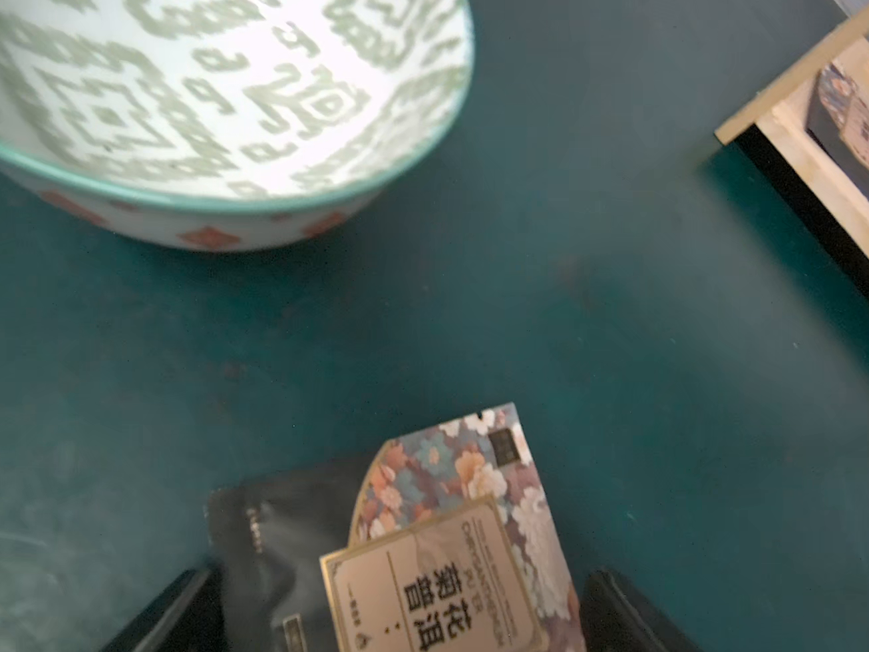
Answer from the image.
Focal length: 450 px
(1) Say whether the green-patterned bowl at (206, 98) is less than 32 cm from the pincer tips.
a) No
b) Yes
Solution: b)
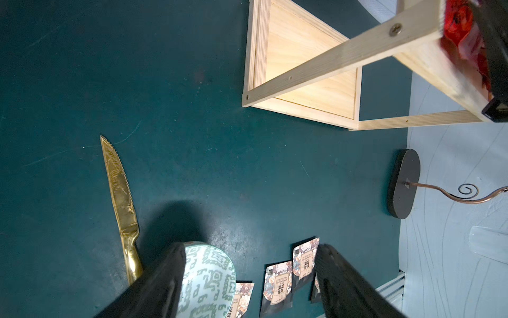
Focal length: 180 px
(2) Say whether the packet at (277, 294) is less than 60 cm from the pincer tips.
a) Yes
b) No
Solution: a)
